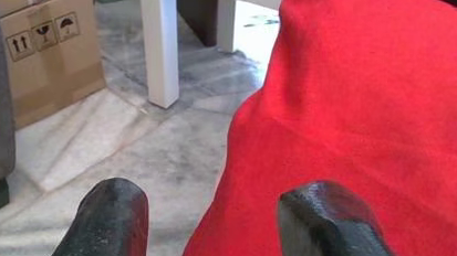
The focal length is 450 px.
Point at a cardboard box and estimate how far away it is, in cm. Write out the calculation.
Location: (54, 59)
Opposite edges: (45, 2), (61, 107)
Apparent span = √((61 − 45)² + (107 − 2)²) = 106 px
Physical span ≈ 21.6 cm
Depth = focal length × physical span / apparent span = 450 × 21.6 / 106 = 91.7 cm
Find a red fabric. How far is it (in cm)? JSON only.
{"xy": [393, 97], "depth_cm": 24.4}
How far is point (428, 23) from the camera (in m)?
0.253
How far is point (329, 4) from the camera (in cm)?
28.8
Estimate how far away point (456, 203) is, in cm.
21.7
